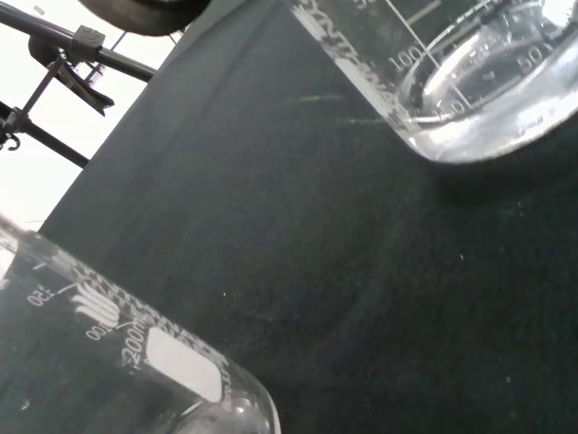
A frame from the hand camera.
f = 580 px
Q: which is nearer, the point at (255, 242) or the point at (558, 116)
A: the point at (558, 116)
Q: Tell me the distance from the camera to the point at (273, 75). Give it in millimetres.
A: 332 millimeters
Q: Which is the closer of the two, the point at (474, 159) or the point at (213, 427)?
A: the point at (213, 427)
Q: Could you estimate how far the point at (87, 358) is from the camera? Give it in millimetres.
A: 108 millimeters
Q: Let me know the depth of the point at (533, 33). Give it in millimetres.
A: 139 millimeters
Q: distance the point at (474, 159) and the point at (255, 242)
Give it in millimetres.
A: 90 millimeters
